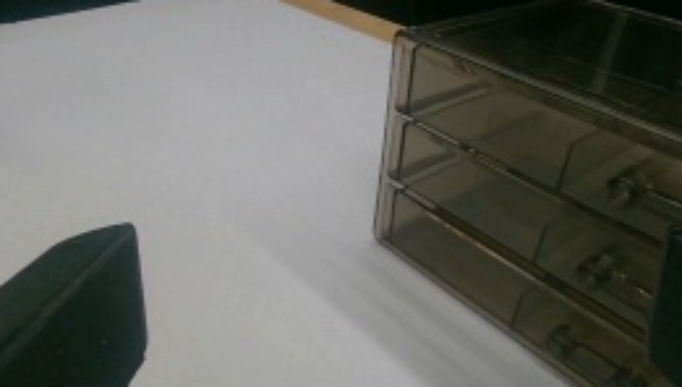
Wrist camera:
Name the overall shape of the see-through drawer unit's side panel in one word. Rectangular
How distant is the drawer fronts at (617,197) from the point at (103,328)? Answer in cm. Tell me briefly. About 15.2 cm, straight-line.
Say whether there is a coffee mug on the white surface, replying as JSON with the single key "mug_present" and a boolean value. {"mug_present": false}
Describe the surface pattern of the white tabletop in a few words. plain, with soft shadows
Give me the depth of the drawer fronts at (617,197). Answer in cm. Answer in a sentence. The camera is 17.3 cm from the drawer fronts at (617,197).
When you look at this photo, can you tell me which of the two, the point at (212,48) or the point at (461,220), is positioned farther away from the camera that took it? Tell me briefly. The point at (212,48), I'd say.
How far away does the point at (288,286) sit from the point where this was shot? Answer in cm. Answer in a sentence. The depth is 25.1 cm.
